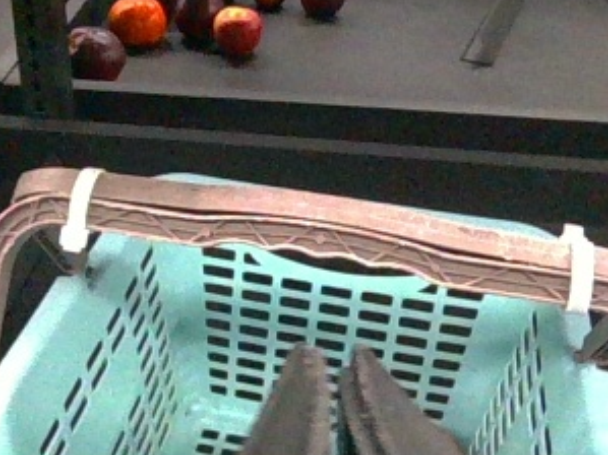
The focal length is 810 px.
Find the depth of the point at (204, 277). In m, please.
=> 0.575
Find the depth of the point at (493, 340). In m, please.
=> 0.539
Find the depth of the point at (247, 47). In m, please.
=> 1.210
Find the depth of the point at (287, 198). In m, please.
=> 0.325
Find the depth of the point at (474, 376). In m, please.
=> 0.562
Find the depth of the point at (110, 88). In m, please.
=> 0.958
